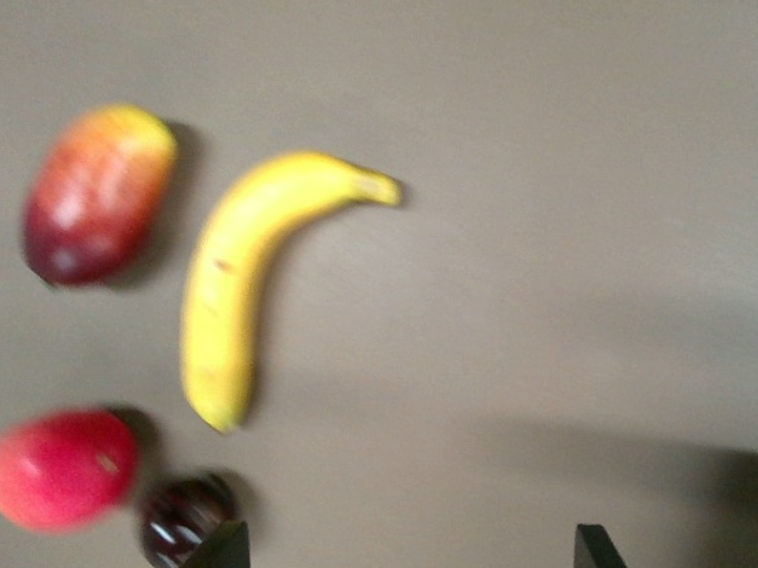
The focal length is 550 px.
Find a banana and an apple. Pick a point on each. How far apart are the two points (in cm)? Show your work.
Banana: pixel (291, 190), depth ≈ 31.3 cm
Apple: pixel (60, 467), depth ≈ 32.1 cm
Difference across the image ≈ 21.1 cm
Depth difference = 32.1 - 31.3 = 0.8 cm
Total distance = sqrt(difference across the image^2 + depth difference^2) = sqrt(21.1^2 + 0.8^2) = 21.1 cm
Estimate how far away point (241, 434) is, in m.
0.371
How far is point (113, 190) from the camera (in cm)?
31.6
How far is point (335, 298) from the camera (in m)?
0.352
